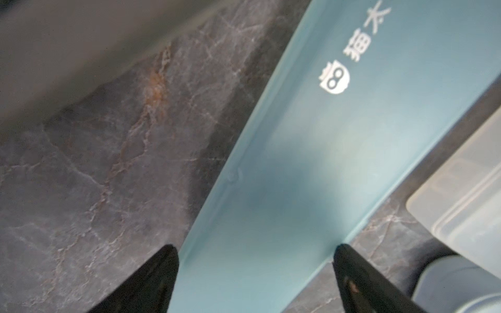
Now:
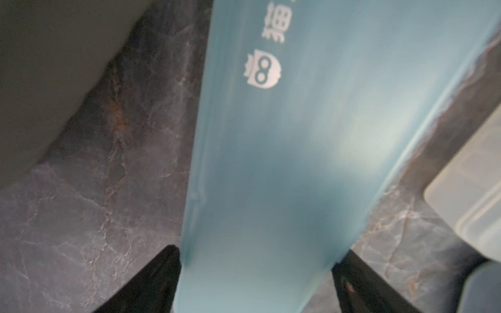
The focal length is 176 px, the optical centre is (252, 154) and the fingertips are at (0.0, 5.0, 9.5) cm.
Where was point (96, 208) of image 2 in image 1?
[92, 185]
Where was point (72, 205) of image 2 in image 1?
[59, 178]
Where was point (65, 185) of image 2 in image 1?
[58, 154]
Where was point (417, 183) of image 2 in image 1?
[403, 194]
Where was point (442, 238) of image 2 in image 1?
[411, 239]
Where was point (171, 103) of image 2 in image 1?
[220, 90]
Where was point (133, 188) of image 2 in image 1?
[149, 168]
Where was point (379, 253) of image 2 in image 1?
[365, 250]
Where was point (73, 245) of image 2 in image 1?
[41, 228]
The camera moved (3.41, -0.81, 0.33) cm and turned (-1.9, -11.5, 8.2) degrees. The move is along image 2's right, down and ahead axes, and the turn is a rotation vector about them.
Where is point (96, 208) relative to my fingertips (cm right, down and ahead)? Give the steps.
Same point in image 1: (92, 185)
Lens distortion: small
With the camera's turn undone = (92, 185) rotated by (1.9, 11.5, -8.2) degrees = (152, 192)
Disparity in x = 152 - 96 = 56 px
Pixels from centre = 152 - 252 = -100 px
Depth = (focal length * move right - pixels from centre * move ahead) / disparity = (176 * 3.41 - (-100) * 0.33) / 56 = (600.16 - (-33)) / 56 = 633.16 / 56 = 11.3 cm
Right of the camera ≈ -10.0 cm
Down from the camera ≈ 3.2 cm
Offset = (right, down, depth) - fingertips = (-10.0, 3.2, 11.3) - (0.0, 5.0, 9.5) = (-10.0, -1.8, 1.8) cm
Is that point where the fingertips would close? no
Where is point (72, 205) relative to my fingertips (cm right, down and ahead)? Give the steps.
Same point in image 1: (59, 178)
Lens distortion: small
With the camera's turn undone = (59, 178) rotated by (1.9, 11.5, -8.2) degrees = (128, 189)
Disparity in x = 128 - 72 = 56 px
Pixels from centre = 128 - 252 = -124 px
Depth = (focal length * move right - pixels from centre * move ahead) / disparity = (176 * 3.41 - (-124) * 0.33) / 56 = (600.16 - (-40.92)) / 56 = 641.08 / 56 = 11.4 cm
Right of the camera ≈ -11.7 cm
Down from the camera ≈ 3.1 cm
Offset = (right, down, depth) - fingertips = (-11.7, 3.1, 11.4) - (0.0, 5.0, 9.5) = (-11.7, -1.9, 1.9) cm
Is that point where the fingertips would close? no
